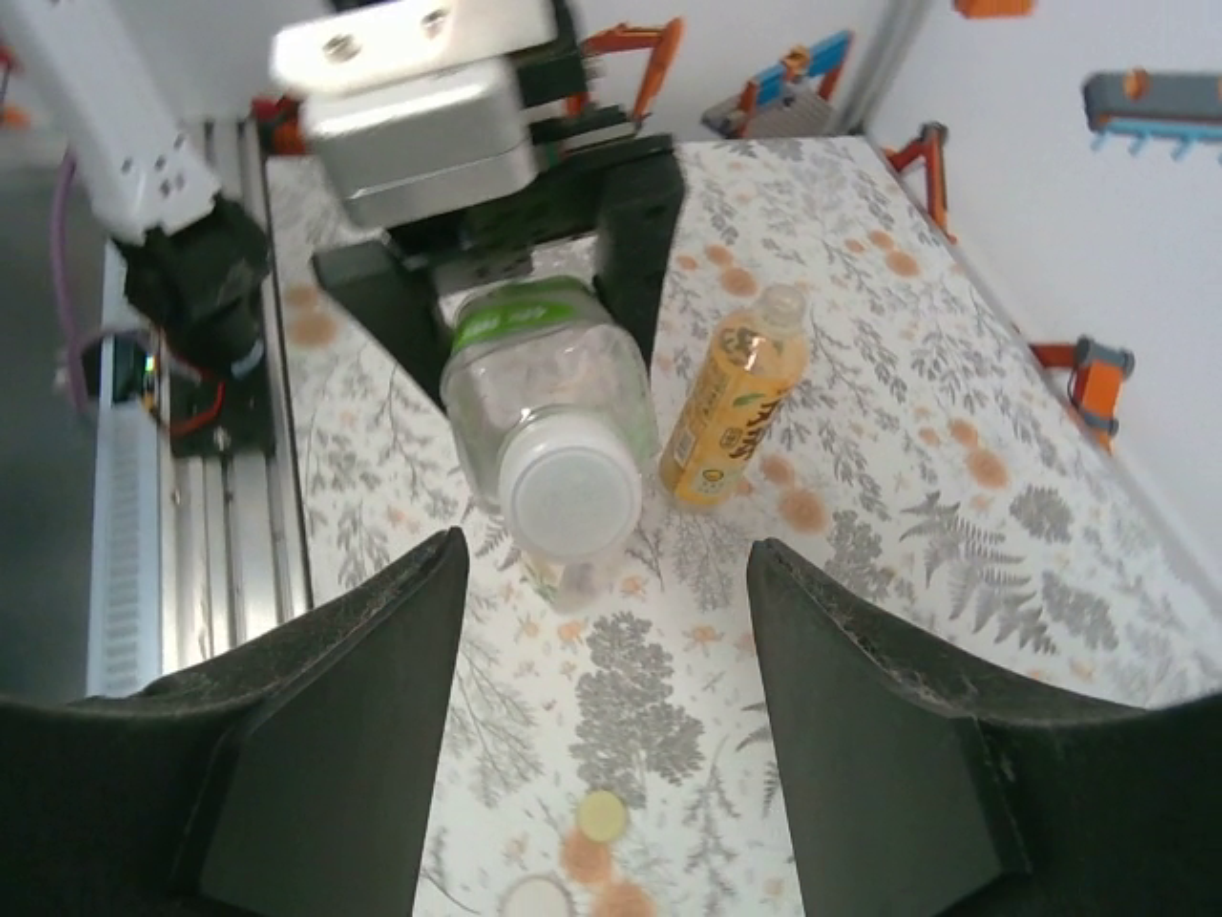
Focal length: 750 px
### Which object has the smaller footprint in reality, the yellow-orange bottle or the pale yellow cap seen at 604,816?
The pale yellow cap.

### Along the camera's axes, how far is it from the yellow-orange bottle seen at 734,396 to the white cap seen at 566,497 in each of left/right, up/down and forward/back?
3.4 inches to the left, then 1.8 inches down, then 12.1 inches back.

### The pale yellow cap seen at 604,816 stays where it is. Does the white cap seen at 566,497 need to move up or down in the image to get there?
Down.

